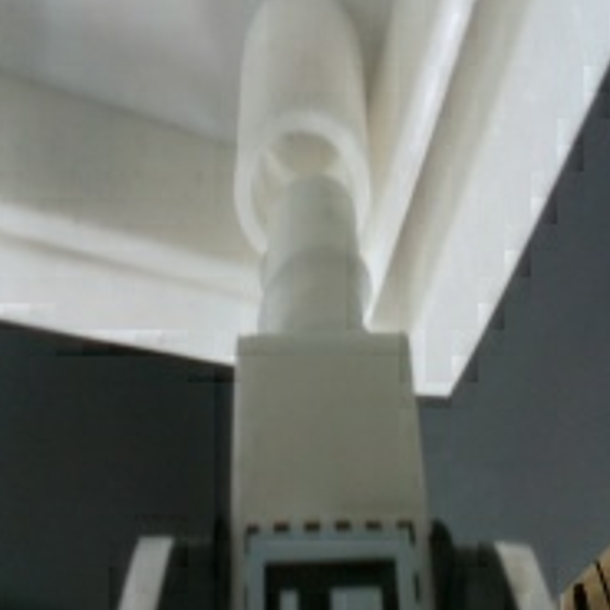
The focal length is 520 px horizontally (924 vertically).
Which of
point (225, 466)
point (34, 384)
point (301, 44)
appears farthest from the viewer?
point (225, 466)

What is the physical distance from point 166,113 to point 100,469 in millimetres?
153

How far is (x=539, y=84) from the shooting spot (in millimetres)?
108

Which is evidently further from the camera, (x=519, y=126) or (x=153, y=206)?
(x=153, y=206)

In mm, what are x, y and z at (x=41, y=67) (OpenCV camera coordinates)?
(-70, -35, 137)

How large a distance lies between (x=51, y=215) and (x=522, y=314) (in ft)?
0.53

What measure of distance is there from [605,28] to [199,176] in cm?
9.7

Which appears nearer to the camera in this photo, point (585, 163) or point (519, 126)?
point (519, 126)

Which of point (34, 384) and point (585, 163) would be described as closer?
point (585, 163)

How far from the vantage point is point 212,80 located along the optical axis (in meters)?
0.14

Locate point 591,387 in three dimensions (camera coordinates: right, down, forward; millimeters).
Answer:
(120, 19, 220)

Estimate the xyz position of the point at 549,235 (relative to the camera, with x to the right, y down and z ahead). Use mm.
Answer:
(82, -13, 177)

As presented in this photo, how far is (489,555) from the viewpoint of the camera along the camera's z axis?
7.8cm

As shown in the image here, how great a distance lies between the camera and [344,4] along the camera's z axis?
0.13 meters

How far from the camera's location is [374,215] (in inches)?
5.22

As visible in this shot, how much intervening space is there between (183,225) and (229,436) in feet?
0.38

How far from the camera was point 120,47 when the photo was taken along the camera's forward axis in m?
0.13

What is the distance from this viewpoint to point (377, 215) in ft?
0.43

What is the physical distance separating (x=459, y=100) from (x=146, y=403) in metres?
0.16

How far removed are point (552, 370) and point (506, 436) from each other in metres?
0.03

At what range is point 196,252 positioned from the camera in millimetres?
139

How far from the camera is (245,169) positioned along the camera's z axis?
0.12m

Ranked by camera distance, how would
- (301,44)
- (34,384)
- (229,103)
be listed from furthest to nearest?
(34,384), (229,103), (301,44)
